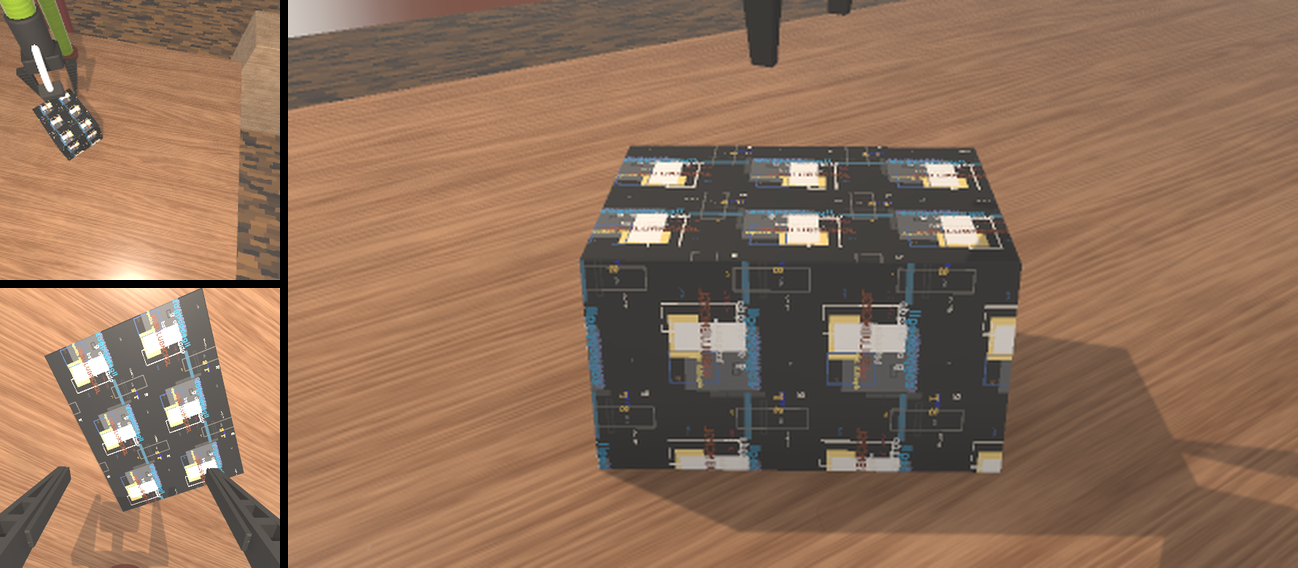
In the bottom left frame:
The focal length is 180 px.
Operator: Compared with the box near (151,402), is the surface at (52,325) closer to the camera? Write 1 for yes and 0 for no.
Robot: 0
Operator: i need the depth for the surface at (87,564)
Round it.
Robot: Around 36 centimetres.
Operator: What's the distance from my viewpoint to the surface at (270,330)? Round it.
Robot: Around 24 centimetres.
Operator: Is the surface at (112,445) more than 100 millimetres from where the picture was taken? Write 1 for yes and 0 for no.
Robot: 1
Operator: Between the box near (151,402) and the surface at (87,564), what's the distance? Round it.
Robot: Around 37 centimetres.
